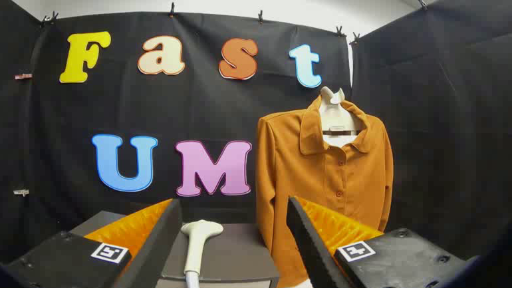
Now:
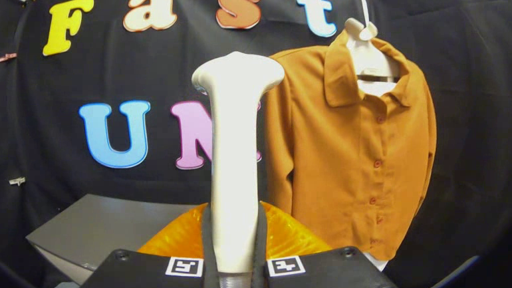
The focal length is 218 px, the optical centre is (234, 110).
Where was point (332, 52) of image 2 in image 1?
[307, 115]
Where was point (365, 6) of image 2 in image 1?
[350, 55]
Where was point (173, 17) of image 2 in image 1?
[181, 65]
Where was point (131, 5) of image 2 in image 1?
[146, 48]
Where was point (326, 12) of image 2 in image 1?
[313, 64]
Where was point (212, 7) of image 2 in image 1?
[216, 57]
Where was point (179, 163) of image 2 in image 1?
[179, 191]
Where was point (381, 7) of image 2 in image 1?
[364, 55]
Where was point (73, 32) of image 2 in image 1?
[90, 65]
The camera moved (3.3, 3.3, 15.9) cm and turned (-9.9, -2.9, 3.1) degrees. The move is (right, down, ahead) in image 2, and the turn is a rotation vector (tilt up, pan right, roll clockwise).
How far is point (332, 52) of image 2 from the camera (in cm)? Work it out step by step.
Same point in image 1: (307, 115)
Lens distortion: too large to triangulate
Depth ≈ 34.4 cm
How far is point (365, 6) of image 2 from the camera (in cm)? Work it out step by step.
Same point in image 1: (350, 55)
Lens distortion: too large to triangulate
Depth ≈ 102.3 cm
